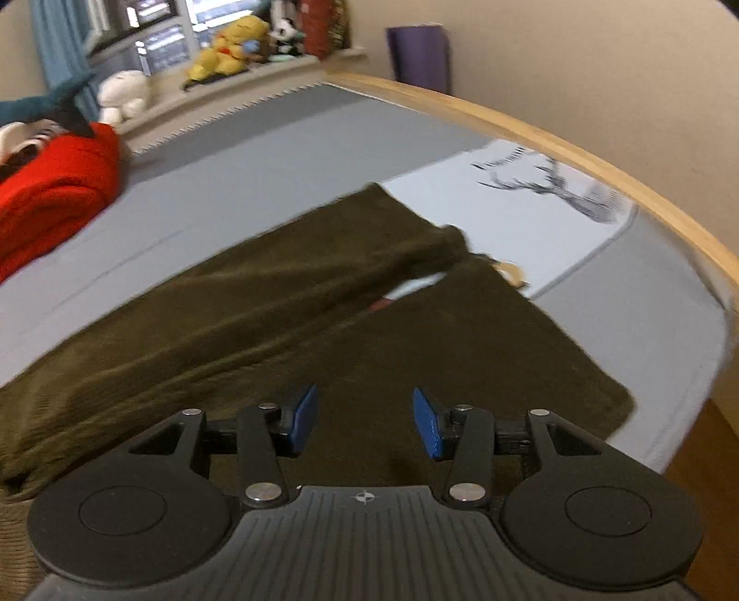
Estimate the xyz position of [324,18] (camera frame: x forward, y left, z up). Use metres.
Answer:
(0.990, 0.178, 1.152)

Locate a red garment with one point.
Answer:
(51, 194)

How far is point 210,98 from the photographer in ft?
3.419

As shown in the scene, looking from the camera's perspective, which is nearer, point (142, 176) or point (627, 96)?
point (627, 96)

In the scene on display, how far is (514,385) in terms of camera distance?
0.272 meters

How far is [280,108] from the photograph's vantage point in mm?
1017

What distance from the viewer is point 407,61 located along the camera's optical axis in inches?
40.73

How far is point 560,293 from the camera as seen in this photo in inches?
13.63

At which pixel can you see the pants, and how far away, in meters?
(287, 296), 0.363 meters

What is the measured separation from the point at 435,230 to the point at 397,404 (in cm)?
21.5

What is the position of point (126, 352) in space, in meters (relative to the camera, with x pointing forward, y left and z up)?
(0.347, 0.298, -0.050)

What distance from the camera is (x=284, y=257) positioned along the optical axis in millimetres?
428

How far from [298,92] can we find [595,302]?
131.0 centimetres

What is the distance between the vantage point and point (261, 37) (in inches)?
43.10

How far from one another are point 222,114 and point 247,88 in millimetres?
142

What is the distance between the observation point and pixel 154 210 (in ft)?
2.036

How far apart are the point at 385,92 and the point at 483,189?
2.080ft

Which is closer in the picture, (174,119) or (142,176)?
(142,176)

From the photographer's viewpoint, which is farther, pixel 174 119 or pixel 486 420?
pixel 174 119
